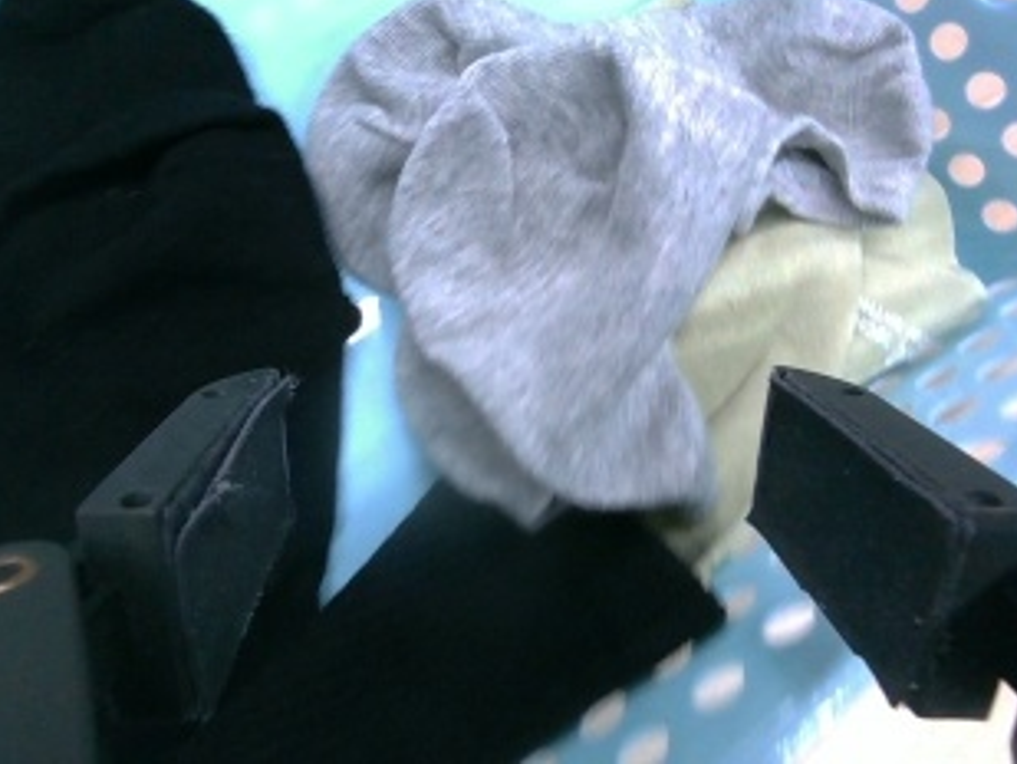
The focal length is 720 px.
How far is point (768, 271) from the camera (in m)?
0.169
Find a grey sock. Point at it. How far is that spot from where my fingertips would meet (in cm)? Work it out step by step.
Where the fingertips would meet: at (515, 416), depth ≈ 11.4 cm
Grey sock: at (547, 159), depth ≈ 15.1 cm
Forward = object depth - fingertip depth = 15.1 - 11.4 = 3.7 cm
Right of the fingertips ≈ 1.0 cm
Down from the fingertips ≈ -5.2 cm
Distance = sqrt(forward^2 + right^2 + down^2) = sqrt(3.7^2 + 1.0^2 + (-5.2)^2) = 6.5 cm
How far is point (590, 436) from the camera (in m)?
0.137
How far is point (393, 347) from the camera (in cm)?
17.3
